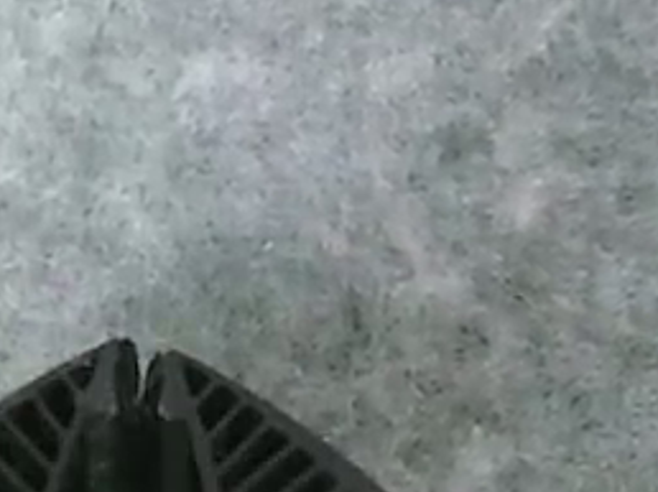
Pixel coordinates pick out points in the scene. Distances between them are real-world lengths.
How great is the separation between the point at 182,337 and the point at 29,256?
2.4 centimetres

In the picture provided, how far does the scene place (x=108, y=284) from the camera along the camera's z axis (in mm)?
155

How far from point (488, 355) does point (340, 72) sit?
0.045 m

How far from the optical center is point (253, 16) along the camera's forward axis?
161 mm

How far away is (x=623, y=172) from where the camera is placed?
0.578 feet

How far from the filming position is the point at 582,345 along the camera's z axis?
0.571ft

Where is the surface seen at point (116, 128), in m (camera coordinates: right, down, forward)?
(-0.029, -0.016, 0.156)

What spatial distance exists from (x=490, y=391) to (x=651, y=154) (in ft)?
0.140

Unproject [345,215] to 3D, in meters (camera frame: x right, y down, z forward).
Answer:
(0.002, -0.004, 0.164)

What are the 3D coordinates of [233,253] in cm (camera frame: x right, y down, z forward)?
(-1.3, 0.1, 16.0)

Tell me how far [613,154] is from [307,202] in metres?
0.047

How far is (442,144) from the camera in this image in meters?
0.168

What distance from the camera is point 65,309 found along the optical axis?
0.503ft

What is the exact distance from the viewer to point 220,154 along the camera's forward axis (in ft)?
0.523

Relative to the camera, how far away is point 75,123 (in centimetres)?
15.4

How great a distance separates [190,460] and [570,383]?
0.244 feet

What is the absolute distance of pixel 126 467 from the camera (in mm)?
122

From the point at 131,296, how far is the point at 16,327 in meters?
0.016
